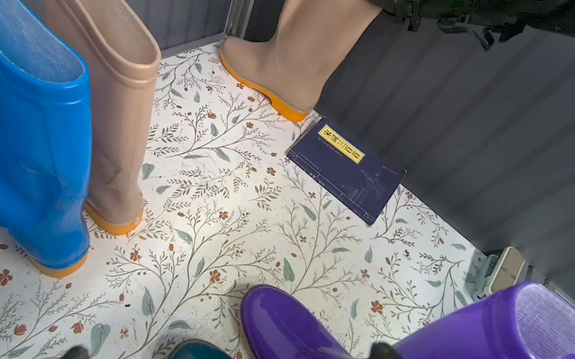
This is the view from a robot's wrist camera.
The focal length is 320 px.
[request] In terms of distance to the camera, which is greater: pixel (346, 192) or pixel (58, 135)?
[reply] pixel (346, 192)
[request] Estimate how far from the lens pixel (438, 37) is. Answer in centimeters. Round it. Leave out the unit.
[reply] 59
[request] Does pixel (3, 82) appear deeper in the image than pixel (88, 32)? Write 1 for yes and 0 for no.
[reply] 0
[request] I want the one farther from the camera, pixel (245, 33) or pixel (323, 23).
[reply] pixel (245, 33)
